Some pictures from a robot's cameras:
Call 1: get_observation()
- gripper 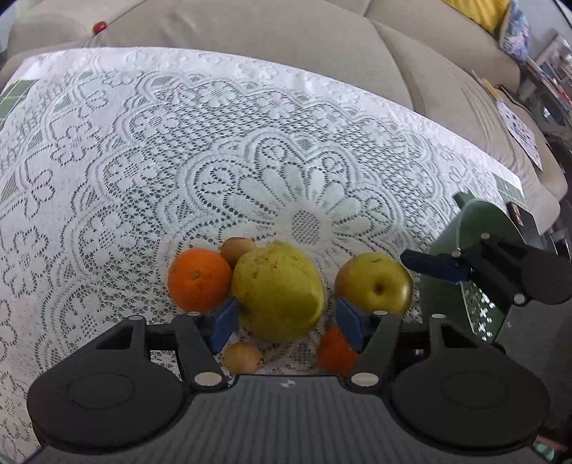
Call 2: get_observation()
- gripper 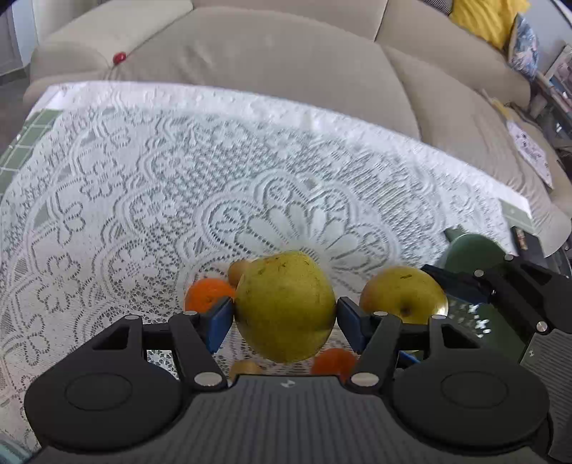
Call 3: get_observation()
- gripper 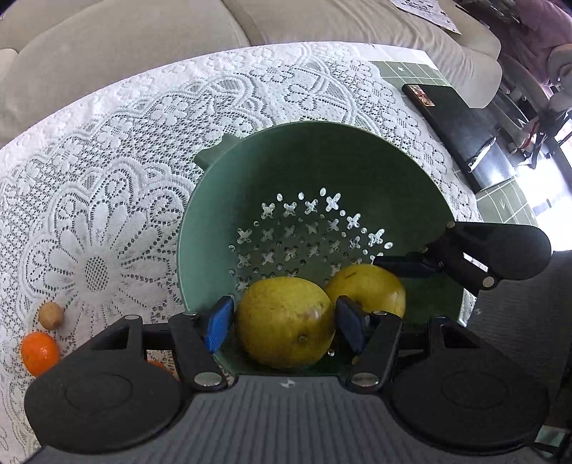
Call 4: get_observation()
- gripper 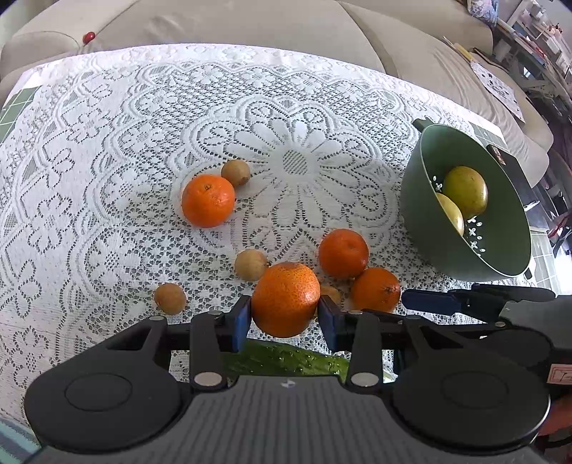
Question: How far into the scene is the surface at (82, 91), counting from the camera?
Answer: Approximately 26.8 centimeters.

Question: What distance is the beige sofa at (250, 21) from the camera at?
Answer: Its depth is about 44.1 centimeters.

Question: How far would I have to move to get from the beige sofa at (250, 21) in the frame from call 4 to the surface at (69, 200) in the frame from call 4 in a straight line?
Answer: About 52.1 centimeters.

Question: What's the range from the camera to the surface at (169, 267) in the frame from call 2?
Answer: I'd say 24.6 centimeters.

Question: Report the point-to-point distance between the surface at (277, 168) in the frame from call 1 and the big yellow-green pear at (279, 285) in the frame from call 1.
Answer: About 15.1 centimeters, straight-line.

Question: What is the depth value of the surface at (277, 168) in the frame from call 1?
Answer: Somewhere near 26.8 centimeters.

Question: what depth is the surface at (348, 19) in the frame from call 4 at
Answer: That's 60.9 centimeters.

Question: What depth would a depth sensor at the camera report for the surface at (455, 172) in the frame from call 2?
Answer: About 44.9 centimeters from the camera.

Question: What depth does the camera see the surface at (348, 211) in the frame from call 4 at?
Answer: I'd estimate 27.5 centimeters.

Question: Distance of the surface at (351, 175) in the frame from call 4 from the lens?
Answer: I'd say 29.7 centimeters.

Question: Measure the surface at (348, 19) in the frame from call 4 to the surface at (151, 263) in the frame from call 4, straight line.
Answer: Around 87.2 centimeters, point to point.

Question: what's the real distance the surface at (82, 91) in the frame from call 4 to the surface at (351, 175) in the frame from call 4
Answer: 41.6 centimeters

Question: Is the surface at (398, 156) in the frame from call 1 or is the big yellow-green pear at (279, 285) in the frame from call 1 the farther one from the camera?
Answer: the surface at (398, 156) in the frame from call 1

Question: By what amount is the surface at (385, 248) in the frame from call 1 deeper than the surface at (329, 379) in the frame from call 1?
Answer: Roughly 20.5 centimeters.

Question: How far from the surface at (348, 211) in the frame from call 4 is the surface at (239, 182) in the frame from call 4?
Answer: About 11.6 centimeters, straight-line.

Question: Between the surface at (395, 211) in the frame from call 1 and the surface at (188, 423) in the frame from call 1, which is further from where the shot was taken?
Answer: The surface at (395, 211) in the frame from call 1, by depth.

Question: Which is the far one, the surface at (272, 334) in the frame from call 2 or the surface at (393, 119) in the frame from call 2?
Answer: My answer is the surface at (393, 119) in the frame from call 2.

